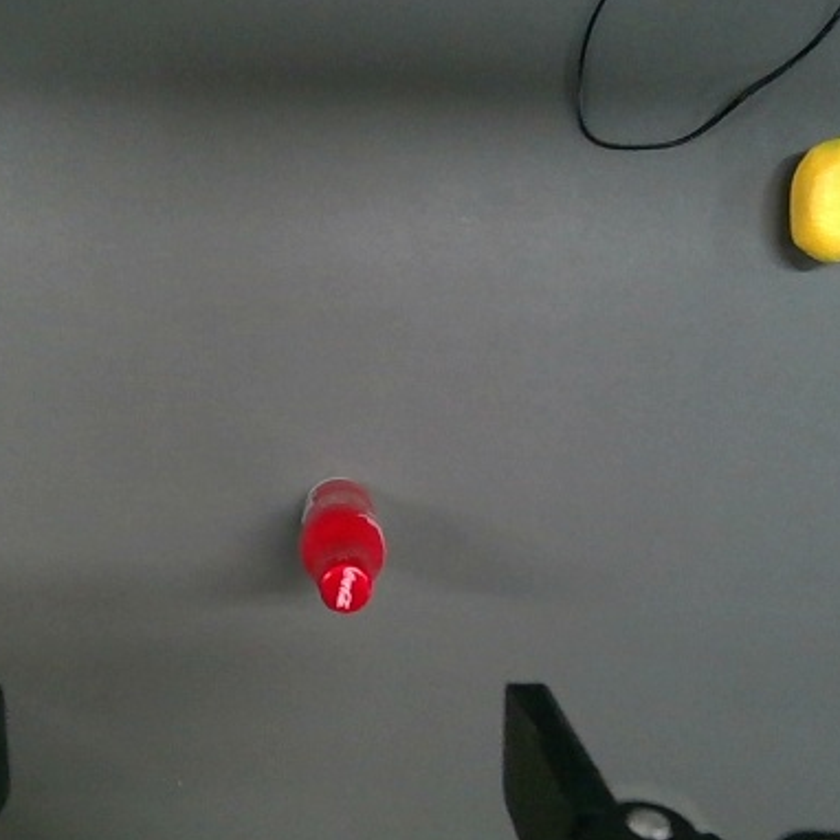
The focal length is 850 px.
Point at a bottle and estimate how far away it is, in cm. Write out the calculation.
Pixel: (344, 542)
Edges: (302, 559), (381, 531)
Span in the image = √((381 - 302)² + (559 - 531)²) = 84 px
Actual span ≈ 5.2 cm
Distance from the camera = focal length · actual span / span in the image = 850 · 5.2 / 84 = 52.6 cm
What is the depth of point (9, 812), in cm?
65.6
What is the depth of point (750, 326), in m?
0.613
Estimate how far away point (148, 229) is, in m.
0.610
